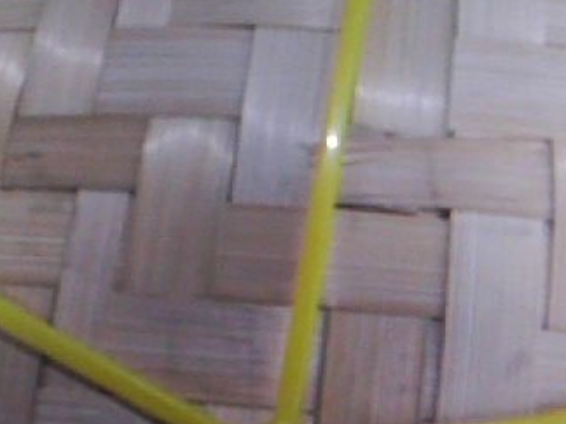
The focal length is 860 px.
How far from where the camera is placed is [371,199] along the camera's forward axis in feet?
0.42

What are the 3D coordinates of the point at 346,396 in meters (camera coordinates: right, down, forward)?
(0.009, 0.027, 0.122)

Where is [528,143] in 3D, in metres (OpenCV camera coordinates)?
(0.037, -0.010, 0.133)

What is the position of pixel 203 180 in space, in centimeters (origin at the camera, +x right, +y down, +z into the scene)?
(-1.2, -0.5, 13.0)

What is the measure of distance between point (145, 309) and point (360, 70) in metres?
0.05

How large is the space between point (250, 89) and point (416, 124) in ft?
0.09

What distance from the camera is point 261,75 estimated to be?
13.5 cm

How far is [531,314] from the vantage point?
12.5cm

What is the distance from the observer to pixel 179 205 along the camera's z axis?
0.423 feet

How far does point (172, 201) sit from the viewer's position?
129mm

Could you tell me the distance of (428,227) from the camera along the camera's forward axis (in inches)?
5.02

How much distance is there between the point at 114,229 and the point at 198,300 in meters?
0.02

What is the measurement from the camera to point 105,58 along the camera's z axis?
5.45 inches

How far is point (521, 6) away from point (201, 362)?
77mm

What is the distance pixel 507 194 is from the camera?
0.13 metres

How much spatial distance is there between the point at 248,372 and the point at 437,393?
0.090ft

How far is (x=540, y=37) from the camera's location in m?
0.14
